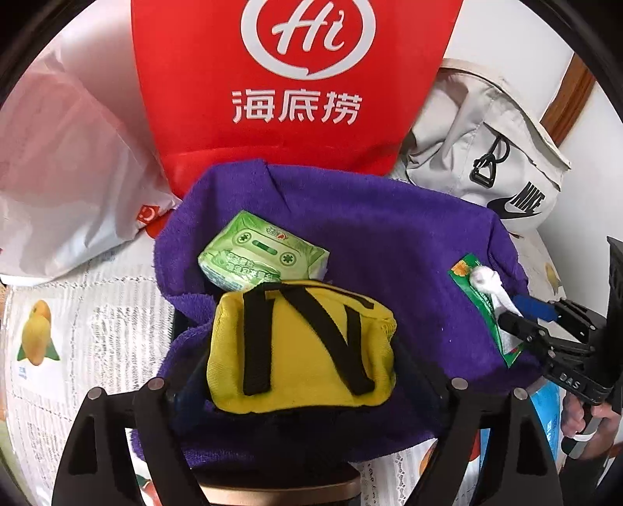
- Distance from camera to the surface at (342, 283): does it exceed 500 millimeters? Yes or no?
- no
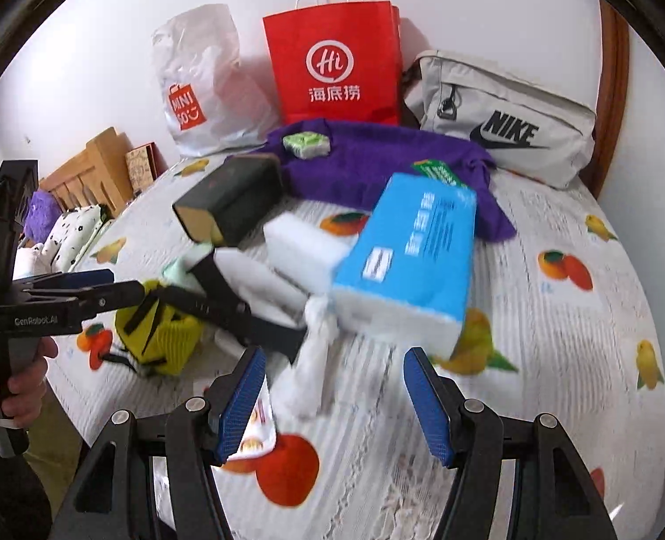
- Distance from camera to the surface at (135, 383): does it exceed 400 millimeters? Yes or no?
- no
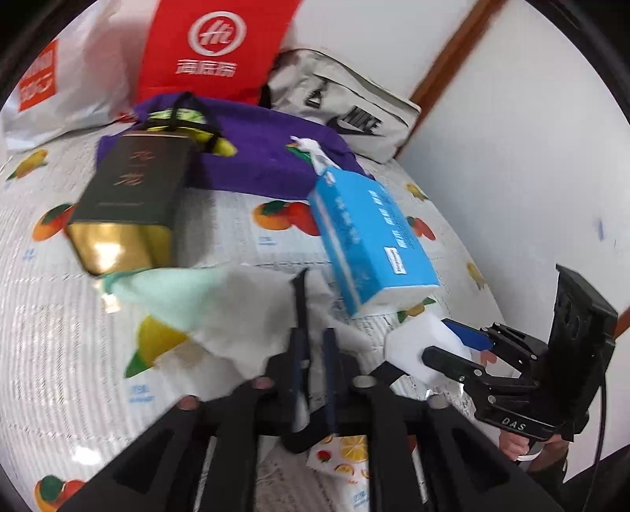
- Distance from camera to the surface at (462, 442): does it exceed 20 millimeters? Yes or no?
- yes
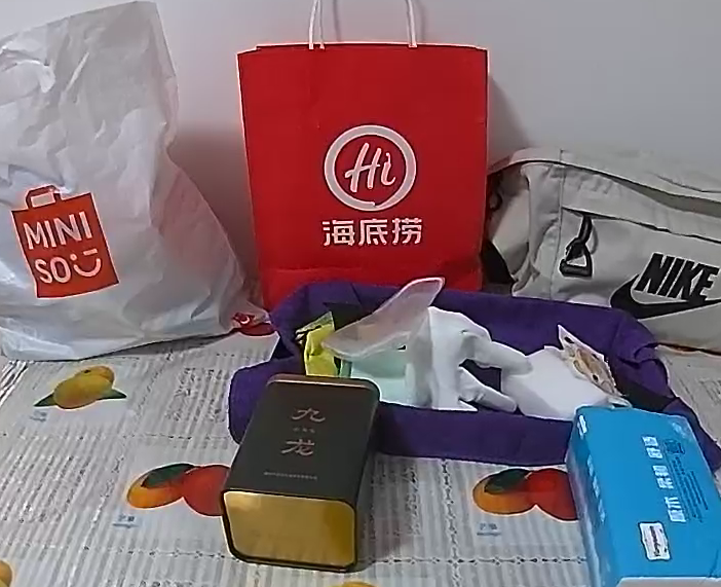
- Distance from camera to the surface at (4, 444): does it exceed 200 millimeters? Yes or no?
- yes
